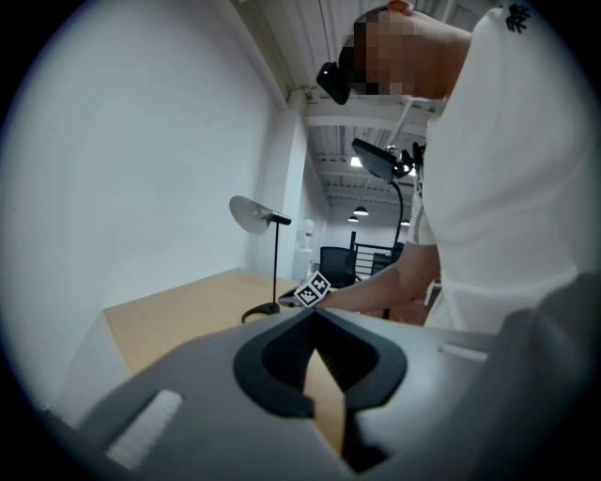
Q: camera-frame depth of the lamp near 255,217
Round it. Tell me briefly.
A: Roughly 42 cm.
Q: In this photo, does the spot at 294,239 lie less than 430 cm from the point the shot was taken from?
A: yes
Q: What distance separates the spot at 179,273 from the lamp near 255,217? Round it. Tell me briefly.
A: 67 cm or so.
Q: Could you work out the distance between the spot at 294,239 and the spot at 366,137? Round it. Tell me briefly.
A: Close to 219 cm.
